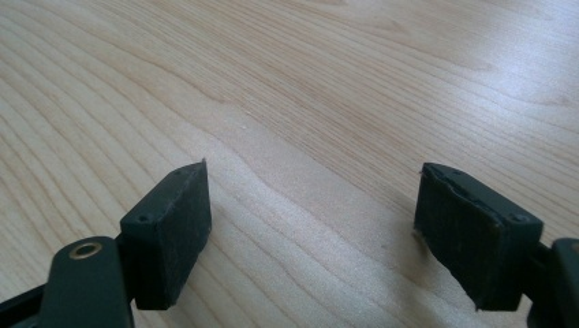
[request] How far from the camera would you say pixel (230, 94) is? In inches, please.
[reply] 5.3 in
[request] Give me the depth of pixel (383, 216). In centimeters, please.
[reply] 10.6 cm
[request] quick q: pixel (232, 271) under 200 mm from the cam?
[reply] yes
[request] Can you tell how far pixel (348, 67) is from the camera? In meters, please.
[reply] 0.142 m
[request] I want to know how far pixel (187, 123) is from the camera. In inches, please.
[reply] 5.0 in
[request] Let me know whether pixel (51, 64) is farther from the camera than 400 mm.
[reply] no
